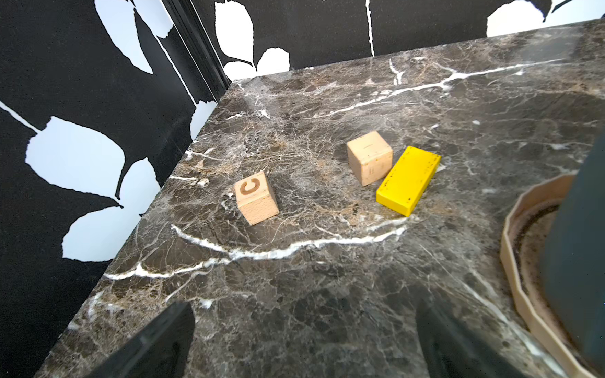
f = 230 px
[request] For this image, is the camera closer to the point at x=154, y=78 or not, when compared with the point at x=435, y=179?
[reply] nope
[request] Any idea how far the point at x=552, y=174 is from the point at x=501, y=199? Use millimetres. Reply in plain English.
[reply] Taking depth into account, the point at x=552, y=174 and the point at x=501, y=199 are 45 mm apart.
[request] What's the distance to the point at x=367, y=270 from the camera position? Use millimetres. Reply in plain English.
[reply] The camera depth at the point at x=367, y=270 is 168 mm.
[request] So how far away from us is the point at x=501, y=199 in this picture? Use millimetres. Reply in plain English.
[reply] The camera sees the point at x=501, y=199 at a depth of 173 mm.
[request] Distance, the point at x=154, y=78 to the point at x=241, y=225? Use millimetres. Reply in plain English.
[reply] The 3D distance between the point at x=154, y=78 and the point at x=241, y=225 comes to 273 mm.
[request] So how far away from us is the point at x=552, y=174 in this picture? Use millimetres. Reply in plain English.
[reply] The point at x=552, y=174 lies at roughly 175 mm from the camera.
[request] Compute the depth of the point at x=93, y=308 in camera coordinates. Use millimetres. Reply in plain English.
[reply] The distance from the camera to the point at x=93, y=308 comes out to 210 mm.
